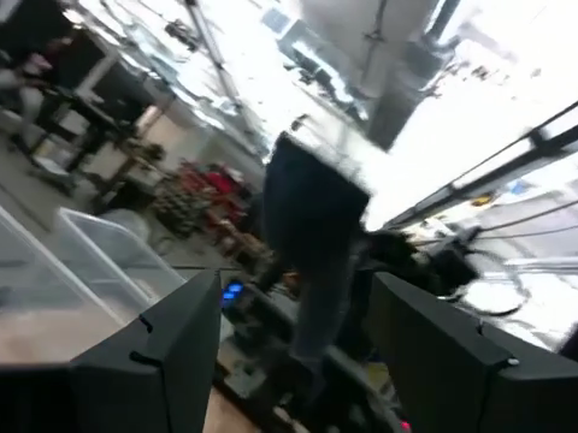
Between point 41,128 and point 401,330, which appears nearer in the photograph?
point 401,330

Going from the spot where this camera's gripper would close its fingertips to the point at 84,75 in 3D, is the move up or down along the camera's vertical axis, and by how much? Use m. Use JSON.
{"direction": "up", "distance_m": 1.169}

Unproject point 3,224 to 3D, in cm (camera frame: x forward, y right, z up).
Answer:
(34.4, -26.6, -0.7)

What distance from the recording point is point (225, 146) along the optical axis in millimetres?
4385

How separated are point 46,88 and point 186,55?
155.5 cm

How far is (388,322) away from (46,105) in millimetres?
3828

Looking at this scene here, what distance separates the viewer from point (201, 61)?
13.780 ft

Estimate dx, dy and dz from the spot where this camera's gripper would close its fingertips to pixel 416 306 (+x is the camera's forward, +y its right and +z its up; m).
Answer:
(-0.026, 0.023, 0.001)

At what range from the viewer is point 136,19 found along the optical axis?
3.924 m

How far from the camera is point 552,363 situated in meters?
0.062

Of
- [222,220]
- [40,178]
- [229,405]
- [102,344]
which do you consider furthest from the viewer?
[222,220]

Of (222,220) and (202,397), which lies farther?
(222,220)

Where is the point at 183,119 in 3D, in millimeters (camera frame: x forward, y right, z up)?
(4206, -1155, 1059)

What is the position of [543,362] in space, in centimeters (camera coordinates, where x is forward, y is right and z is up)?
(6.2, 3.9, -2.3)

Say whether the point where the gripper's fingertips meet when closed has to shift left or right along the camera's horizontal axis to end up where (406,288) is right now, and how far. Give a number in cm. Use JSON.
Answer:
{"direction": "right", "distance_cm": 2.4}

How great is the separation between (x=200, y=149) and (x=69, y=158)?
137.2 centimetres

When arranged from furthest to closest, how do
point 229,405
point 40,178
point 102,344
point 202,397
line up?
1. point 40,178
2. point 229,405
3. point 202,397
4. point 102,344

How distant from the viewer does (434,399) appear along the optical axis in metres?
0.076

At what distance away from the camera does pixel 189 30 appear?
13.291ft

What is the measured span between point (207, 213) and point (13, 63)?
2106 mm

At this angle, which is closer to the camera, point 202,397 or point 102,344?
point 102,344

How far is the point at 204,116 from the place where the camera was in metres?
4.285

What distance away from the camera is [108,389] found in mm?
41

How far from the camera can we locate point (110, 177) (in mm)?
3411

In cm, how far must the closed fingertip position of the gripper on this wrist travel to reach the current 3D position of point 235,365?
59.8

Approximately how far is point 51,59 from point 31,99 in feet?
1.234
